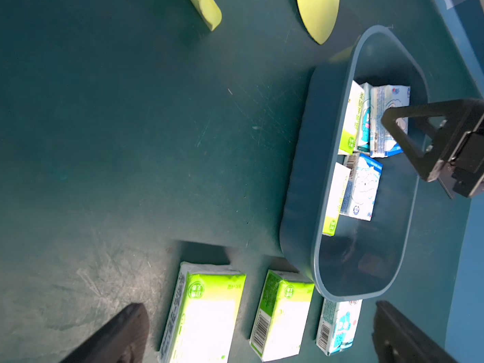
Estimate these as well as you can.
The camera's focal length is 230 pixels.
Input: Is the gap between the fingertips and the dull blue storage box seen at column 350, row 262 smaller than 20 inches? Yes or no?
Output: Yes
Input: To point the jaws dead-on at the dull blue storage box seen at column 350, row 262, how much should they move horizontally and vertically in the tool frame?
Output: Right: 4.4 inches, down: 5.5 inches
